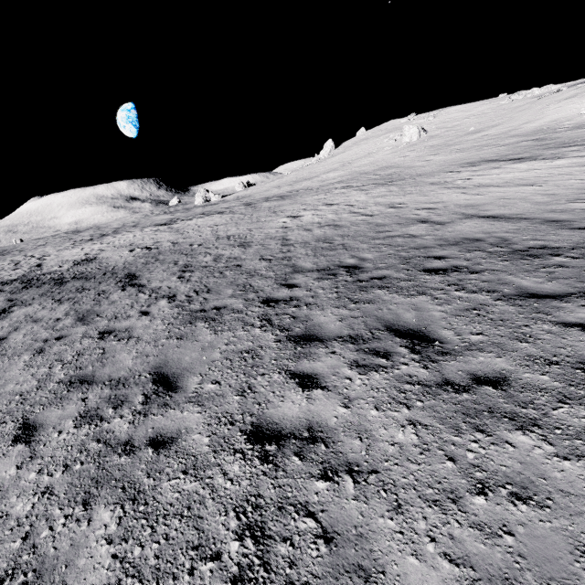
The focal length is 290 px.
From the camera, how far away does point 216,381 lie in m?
4.57

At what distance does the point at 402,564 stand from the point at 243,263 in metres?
10.1

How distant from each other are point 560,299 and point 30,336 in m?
12.1

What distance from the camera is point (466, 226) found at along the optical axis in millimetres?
10352

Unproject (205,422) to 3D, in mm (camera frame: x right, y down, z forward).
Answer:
(-1130, 1686, 3785)

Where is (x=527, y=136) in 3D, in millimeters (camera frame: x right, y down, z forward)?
(20633, -13662, 25641)

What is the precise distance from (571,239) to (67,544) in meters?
11.1

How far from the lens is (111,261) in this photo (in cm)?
1734

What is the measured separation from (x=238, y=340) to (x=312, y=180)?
138 ft

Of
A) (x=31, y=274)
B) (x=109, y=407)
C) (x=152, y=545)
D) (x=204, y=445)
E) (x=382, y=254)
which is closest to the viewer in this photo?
(x=152, y=545)

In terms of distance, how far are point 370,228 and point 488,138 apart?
88.9ft

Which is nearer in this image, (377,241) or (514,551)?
(514,551)

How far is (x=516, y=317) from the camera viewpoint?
4.75 m

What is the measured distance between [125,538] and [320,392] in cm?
244

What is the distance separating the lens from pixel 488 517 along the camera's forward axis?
2285 mm

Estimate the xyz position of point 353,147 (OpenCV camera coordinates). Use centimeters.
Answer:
(1156, -2755, 5562)

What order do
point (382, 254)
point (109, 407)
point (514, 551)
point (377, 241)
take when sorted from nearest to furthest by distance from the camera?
point (514, 551), point (109, 407), point (382, 254), point (377, 241)

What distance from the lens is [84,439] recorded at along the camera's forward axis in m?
3.89

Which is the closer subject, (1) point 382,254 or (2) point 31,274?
(1) point 382,254

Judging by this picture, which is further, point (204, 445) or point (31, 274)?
point (31, 274)

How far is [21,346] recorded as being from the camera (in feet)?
24.2

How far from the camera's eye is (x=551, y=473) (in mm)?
2506

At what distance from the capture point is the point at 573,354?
148 inches
